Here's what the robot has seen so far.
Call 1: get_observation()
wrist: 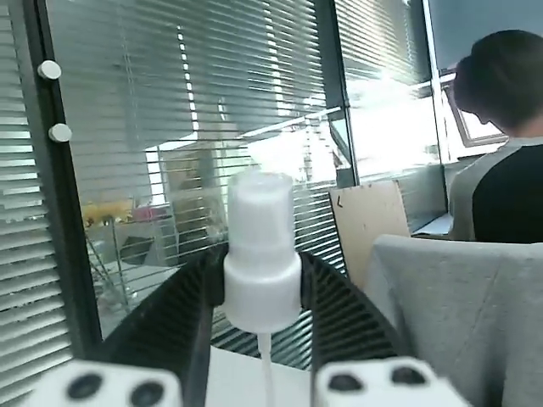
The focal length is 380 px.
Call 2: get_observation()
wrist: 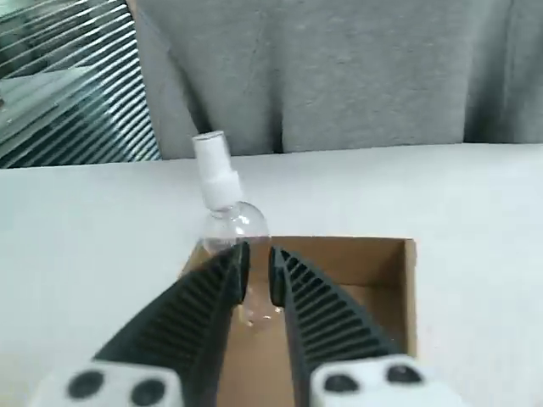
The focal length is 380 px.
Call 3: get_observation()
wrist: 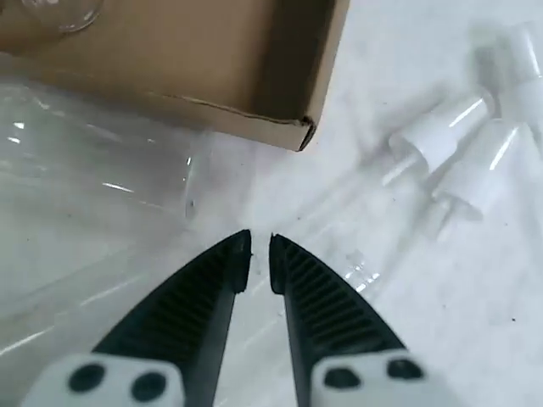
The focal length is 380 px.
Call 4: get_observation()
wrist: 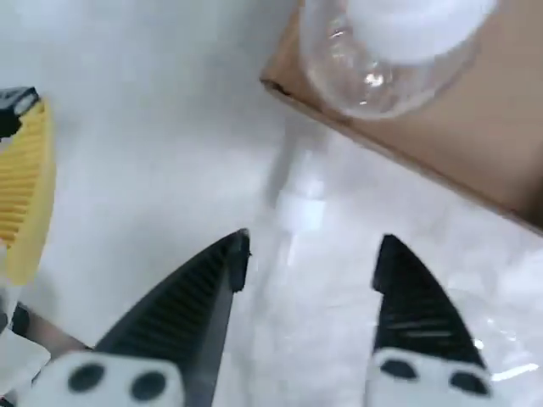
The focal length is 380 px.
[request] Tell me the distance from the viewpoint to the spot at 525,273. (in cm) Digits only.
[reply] 18.4
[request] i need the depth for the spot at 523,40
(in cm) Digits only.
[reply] 16.4
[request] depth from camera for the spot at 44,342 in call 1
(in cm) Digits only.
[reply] 62.5
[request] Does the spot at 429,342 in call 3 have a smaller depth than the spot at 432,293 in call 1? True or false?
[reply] true
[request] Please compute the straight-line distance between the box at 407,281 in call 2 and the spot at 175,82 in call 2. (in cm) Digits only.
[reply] 36.2
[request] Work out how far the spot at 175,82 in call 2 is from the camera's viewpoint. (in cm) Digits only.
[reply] 46.0
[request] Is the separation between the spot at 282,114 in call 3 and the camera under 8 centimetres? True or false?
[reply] false
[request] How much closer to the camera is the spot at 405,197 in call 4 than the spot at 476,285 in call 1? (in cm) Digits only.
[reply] 23.6
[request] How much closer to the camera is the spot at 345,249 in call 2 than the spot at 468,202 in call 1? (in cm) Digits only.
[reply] 53.3
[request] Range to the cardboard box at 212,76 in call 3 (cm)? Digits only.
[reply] 18.1
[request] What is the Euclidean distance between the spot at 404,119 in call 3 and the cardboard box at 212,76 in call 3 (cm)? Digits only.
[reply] 9.3
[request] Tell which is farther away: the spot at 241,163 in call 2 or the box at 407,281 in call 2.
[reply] spot at 241,163 in call 2
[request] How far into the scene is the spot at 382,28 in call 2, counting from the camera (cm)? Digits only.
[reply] 33.4
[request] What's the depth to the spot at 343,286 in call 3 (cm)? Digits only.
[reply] 11.0
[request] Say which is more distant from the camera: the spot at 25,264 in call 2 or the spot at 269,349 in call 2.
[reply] spot at 25,264 in call 2
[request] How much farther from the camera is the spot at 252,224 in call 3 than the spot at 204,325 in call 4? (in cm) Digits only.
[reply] 8.4
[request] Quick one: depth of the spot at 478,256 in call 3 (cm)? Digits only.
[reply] 18.0
